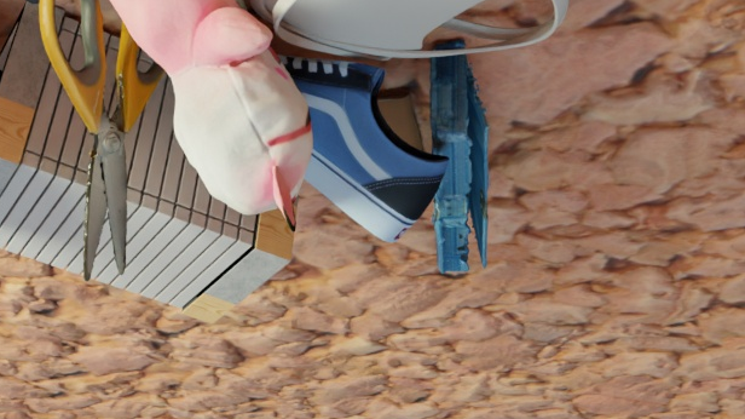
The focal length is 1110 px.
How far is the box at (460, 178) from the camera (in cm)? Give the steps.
Edges: (457, 54), (464, 273)
Physical span ≈ 18.0 cm
Span in pixels = √((464 − 457)² + (273 − 54)²) = 219 px
Depth = focal length × physical span / span in pixels = 1110 × 18.0 / 219 = 91.2 cm
